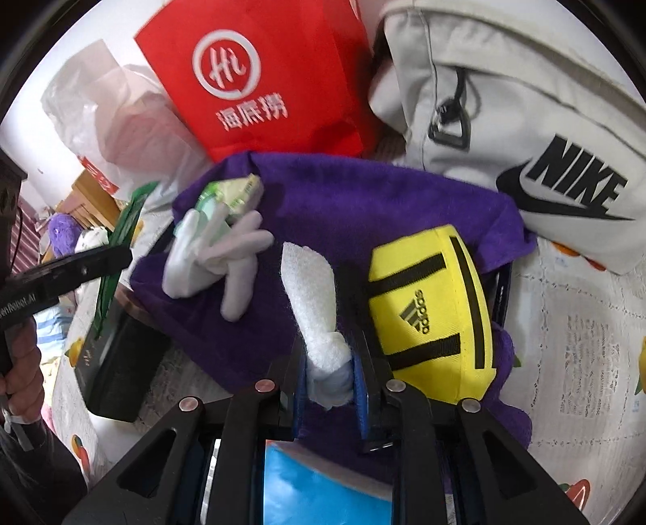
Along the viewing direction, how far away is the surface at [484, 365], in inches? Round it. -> Its depth is about 4 inches.
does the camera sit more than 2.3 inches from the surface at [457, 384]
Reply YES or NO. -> YES
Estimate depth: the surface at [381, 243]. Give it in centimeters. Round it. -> Approximately 19 centimeters.
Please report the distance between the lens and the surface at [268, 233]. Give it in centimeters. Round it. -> Somewhere near 21 centimeters.
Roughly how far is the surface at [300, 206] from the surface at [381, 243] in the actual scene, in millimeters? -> The distance is about 96 millimeters.
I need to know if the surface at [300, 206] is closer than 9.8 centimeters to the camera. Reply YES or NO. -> NO
